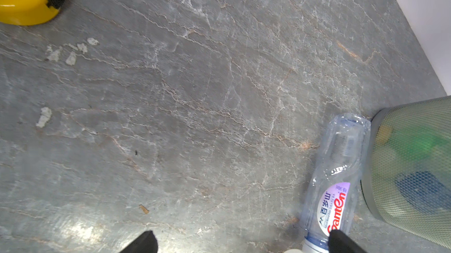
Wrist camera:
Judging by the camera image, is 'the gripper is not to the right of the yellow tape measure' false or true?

False

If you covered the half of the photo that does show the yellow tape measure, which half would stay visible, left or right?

Right

